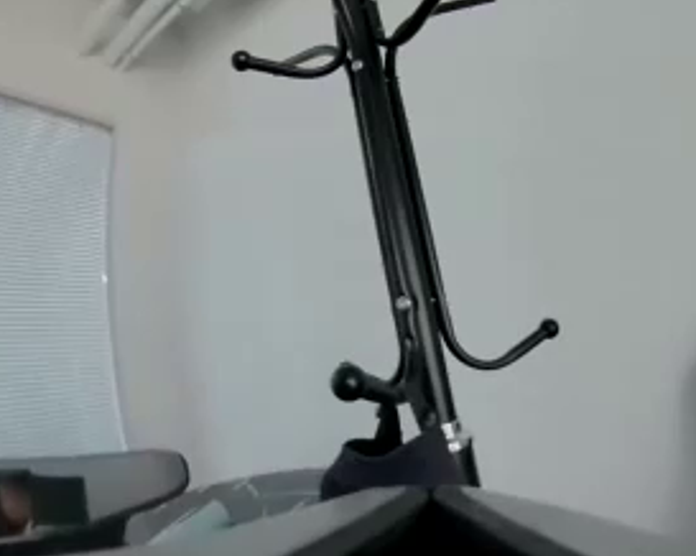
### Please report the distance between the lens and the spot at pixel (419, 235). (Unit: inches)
13.5 in.

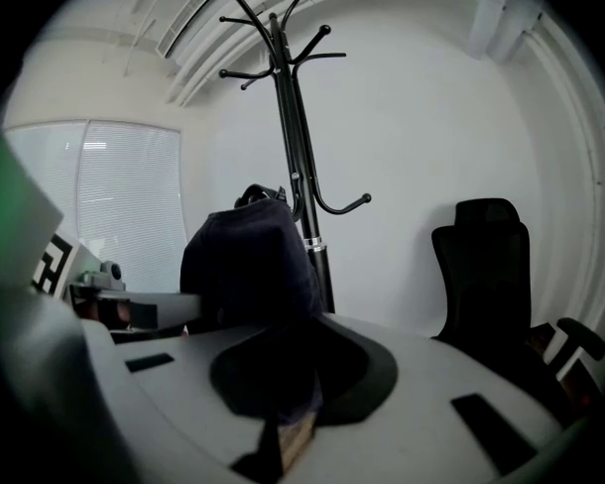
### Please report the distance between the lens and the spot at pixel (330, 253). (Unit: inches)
36.7 in.

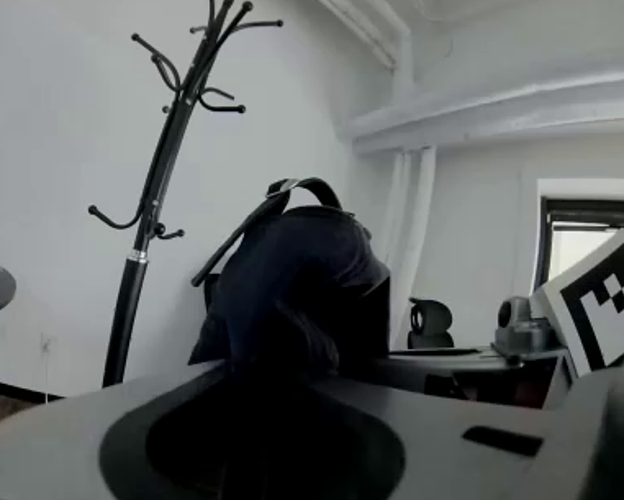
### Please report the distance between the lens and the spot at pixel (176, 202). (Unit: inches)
40.2 in.

